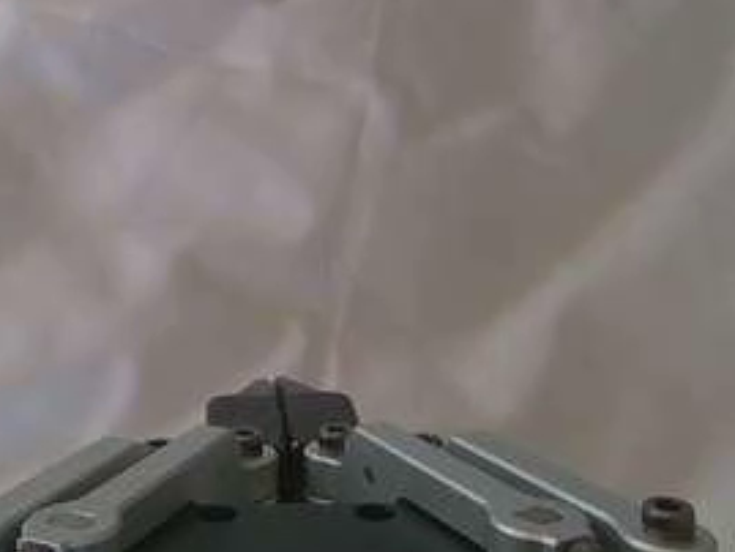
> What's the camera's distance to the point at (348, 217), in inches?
about 18 inches
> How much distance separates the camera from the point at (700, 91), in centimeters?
about 64 centimeters
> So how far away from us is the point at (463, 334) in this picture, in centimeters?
about 44 centimeters
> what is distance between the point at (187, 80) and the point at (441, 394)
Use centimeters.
about 19 centimeters
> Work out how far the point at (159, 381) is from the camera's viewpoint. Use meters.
about 0.37 meters
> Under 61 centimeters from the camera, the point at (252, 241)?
yes
